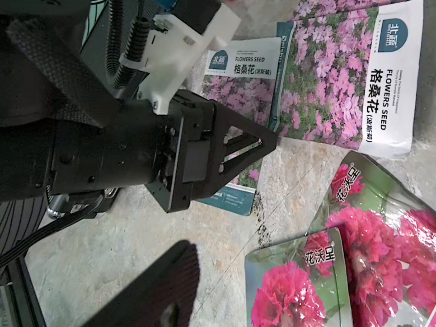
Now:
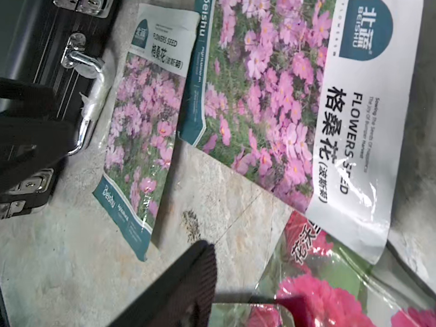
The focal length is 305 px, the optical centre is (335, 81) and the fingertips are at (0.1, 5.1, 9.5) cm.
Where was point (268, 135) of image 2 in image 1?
[331, 110]
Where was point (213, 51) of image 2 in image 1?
[289, 68]
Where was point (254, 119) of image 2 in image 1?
[321, 102]
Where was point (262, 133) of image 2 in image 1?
[326, 109]
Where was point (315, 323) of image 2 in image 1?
[352, 237]
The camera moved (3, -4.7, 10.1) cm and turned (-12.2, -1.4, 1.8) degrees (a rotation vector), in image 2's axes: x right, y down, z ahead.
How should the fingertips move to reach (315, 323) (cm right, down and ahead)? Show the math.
Same point in image 1: (352, 237)
Lens distortion: small
Without the rotation = (352, 237) rotated by (12.2, 1.4, -1.8) degrees = (361, 162)
Shift in y = 162 - 323 = -161 px
Pixels from centre = 162 - 81 = 81 px
Depth = (focal length × move down - pixels from centre × move ahead) / shift = (305 × (-4.7) - 81 × 10.1) / (-161) = (-1433.5 - 818.1) / (-161) = -2251.6 / (-161) = 14.0 cm
Right of the camera ≈ -0.9 cm
Down from the camera ≈ 10.4 cm
From the fingertips = (right, down, depth) - fingertips = (-0.9, 10.4, 14.0) - (0.1, 5.1, 9.5) = (-1.0, 5.3, 4.5) cm
If I closed now, would that point be between the fingertips? no
